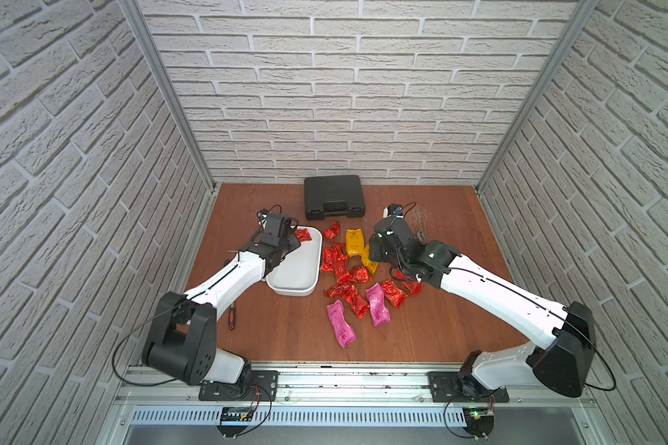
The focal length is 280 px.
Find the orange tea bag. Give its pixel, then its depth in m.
(352, 237), 1.026 m
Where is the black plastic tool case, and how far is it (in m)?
(325, 195), 1.177 m
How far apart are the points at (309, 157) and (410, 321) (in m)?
0.719
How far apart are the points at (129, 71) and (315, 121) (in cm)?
55.7
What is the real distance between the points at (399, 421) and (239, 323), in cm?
51.7
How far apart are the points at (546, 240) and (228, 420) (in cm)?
105.7
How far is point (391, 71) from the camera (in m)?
0.893
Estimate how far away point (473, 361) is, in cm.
66.7
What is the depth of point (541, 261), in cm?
91.0
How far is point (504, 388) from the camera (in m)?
0.750
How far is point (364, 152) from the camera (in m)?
1.143
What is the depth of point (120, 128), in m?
0.729
